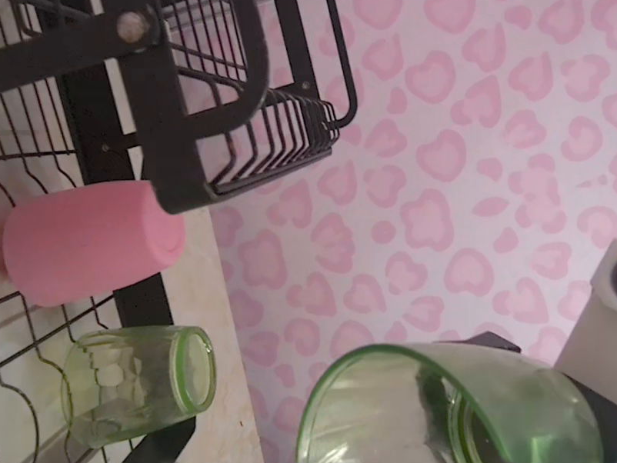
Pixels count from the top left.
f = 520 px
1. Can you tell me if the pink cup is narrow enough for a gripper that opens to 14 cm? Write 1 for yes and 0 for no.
1
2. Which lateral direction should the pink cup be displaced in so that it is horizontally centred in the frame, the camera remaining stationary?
right
